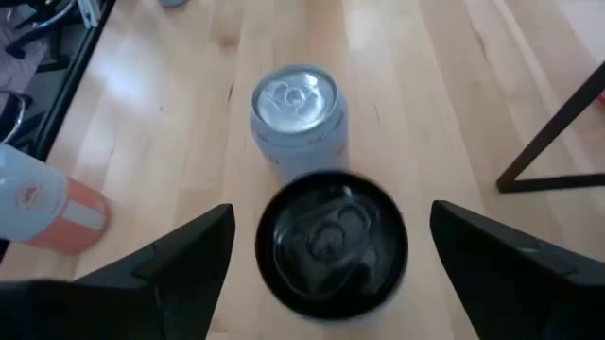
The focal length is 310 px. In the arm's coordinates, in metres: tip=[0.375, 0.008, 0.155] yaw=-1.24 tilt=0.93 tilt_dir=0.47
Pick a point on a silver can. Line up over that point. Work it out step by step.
Silver can: pixel (299, 116)
Where the gripper would land: (354, 298)
Gap right in the image ≈ -0.020 m
Gap up in the image ≈ 0.079 m
Image right, in the arm's axes = (cos(yaw), sin(yaw)) = (cos(-1.24), sin(-1.24)) = (0.325, -0.946)
Image up, in the arm's axes = (-sin(yaw), cos(yaw)) = (0.946, 0.325)
Move = gap right · image right + gap up · image up = -0.020 · (0.325, -0.946) + 0.079 · (0.946, 0.325) = (0.068, 0.045) m
Goal = tip + move = (0.375, 0.008) + (0.068, 0.045) = (0.443, 0.053) m
Length of the move = √(0.068² + 0.045²) = 0.082 m
Lined up before moving (within 0.02 m)? 0.082 ≥ 0.02, so no
